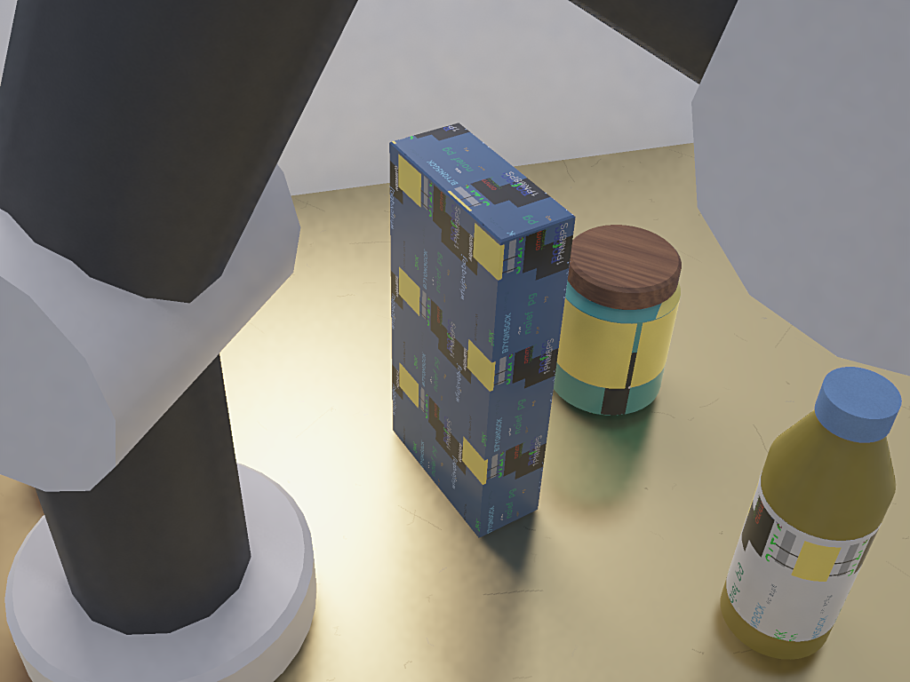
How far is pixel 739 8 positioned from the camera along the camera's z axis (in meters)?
0.19

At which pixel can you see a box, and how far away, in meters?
(474, 320), 0.451 meters

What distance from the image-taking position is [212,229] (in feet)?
1.00

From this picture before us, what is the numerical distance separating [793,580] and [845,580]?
2.3 cm

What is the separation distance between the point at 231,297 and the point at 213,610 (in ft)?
0.54

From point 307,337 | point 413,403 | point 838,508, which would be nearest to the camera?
point 838,508

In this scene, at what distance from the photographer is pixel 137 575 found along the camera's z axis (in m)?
0.42

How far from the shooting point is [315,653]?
0.48 metres

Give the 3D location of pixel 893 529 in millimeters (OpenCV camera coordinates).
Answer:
(231, 99, 544)

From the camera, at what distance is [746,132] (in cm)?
20.0

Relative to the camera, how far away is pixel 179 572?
0.42 metres

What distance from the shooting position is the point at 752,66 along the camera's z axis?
0.629ft

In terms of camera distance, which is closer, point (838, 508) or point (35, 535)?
point (838, 508)

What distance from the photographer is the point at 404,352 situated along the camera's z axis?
20.98 inches

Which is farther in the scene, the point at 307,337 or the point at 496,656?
the point at 307,337

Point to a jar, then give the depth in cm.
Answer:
(617, 319), 54.9 cm

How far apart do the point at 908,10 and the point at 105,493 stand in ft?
1.03

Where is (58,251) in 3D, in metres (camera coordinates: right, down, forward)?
(-0.116, -0.026, 0.301)

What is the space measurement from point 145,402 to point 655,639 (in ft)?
0.92
